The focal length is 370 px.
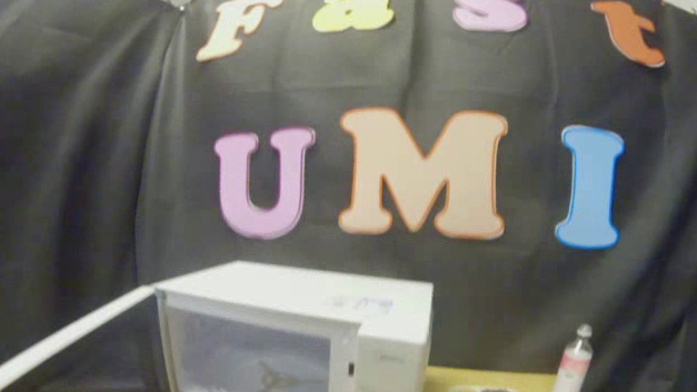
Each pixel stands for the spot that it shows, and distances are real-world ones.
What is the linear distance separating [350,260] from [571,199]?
529 mm

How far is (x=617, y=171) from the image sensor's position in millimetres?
654

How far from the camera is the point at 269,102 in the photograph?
903 mm

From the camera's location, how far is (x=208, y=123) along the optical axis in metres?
0.949

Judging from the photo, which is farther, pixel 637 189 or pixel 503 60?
pixel 503 60

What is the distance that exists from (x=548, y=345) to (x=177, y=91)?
51.44 inches

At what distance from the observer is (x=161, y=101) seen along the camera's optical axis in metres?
1.014

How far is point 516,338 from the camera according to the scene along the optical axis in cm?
68.1

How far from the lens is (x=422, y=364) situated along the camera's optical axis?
34.5 centimetres

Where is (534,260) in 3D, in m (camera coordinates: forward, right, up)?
(0.690, 0.403, -0.141)

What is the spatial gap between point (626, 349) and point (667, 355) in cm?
16.2

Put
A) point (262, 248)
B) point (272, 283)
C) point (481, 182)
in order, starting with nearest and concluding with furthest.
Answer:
point (272, 283) → point (481, 182) → point (262, 248)

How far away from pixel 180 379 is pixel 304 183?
55.5 cm

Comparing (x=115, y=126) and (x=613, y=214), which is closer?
(x=613, y=214)

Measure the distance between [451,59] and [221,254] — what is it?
80.7 cm

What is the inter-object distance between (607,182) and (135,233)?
1309 millimetres

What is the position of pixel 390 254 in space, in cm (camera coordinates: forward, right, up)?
(77.3, 9.3, -14.6)

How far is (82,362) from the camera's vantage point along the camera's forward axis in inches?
9.99

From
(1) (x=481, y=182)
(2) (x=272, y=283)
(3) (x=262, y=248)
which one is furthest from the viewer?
(3) (x=262, y=248)

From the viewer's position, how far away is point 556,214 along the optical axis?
27.06 inches

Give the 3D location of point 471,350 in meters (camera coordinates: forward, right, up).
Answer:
(0.704, 0.284, -0.388)

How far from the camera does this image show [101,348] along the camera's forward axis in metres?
0.296

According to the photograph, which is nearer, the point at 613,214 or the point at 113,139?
the point at 613,214
